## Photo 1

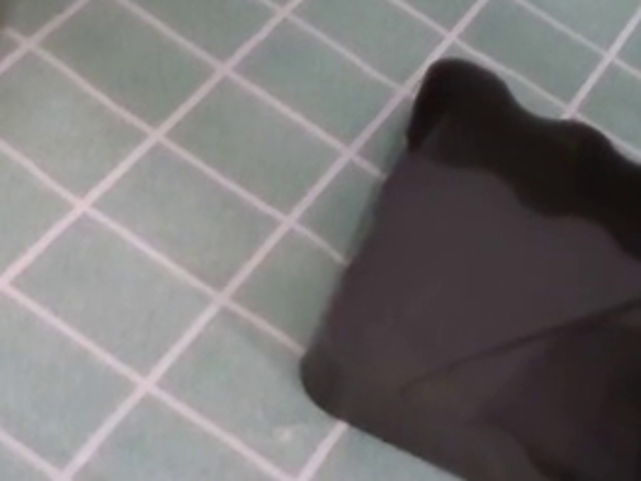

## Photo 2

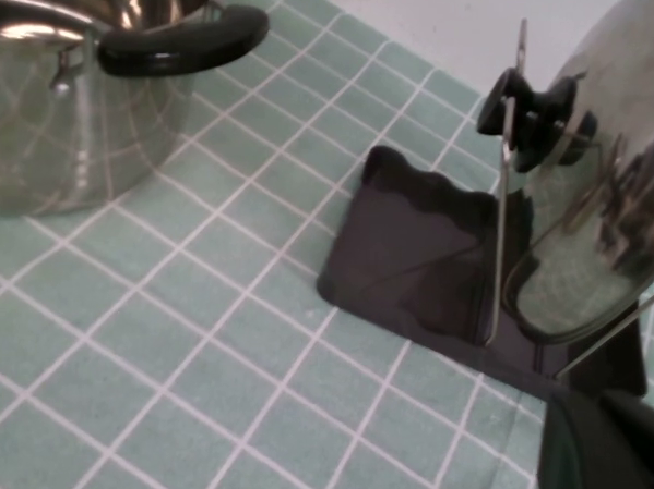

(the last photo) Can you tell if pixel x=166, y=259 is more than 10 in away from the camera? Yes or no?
yes
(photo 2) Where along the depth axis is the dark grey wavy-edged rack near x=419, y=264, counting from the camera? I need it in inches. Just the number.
17.7
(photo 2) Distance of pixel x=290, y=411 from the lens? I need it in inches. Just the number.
13.8
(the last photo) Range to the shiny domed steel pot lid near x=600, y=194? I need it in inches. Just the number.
11.9
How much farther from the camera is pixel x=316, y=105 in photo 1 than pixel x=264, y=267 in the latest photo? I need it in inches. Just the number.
3.0
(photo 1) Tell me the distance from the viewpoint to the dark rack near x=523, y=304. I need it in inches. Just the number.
17.9
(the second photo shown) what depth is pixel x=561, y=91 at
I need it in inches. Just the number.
13.7
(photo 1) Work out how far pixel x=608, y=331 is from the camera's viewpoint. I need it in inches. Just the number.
18.1
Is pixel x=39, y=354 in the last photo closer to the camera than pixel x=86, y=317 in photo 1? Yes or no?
yes
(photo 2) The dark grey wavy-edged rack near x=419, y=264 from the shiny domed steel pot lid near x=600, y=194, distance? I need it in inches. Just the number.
6.5
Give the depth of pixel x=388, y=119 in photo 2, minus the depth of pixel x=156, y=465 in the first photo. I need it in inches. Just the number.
6.7
